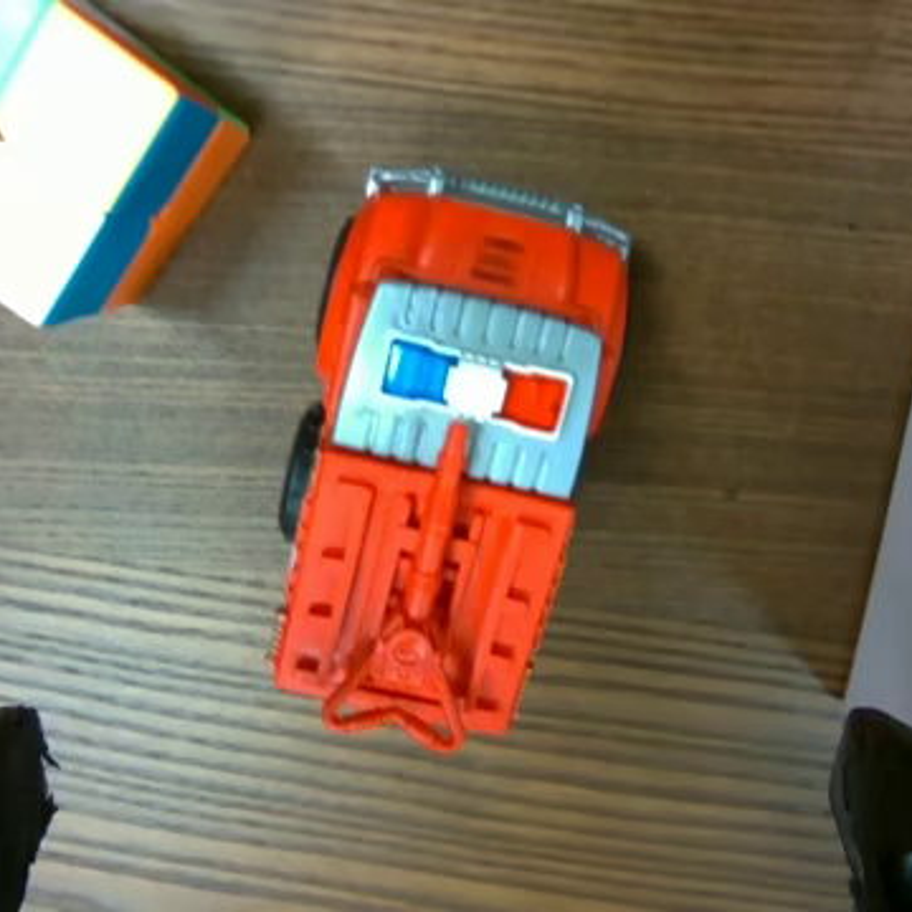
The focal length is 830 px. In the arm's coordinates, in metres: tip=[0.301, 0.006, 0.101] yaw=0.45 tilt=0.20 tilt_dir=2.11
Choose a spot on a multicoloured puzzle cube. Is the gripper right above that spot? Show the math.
Multicoloured puzzle cube: pixel (13, 135)
Going straight down, the gripper lands at: (444, 601)
Error right in the picture ≈ -0.074 m
Error up in the picture ≈ 0.075 m
Picture right, in the arm's axes = (cos(yaw), sin(yaw)) = (cos(0.45), sin(0.45)) = (0.900, 0.435)
Picture up, in the arm's axes = (-sin(yaw), cos(yaw)) = (-0.435, 0.900)
Move = error right · picture right + error up · picture up = -0.074 · (0.900, 0.435) + 0.075 · (-0.435, 0.900) = (-0.099, 0.035) m
New position = tip + move = (0.301, 0.006) + (-0.099, 0.035) = (0.202, 0.041) m
Distance to move = √((-0.099)² + 0.035²) = 0.105 m
Lined up (within 0.02 m)? 0.105 ≥ 0.02, so no
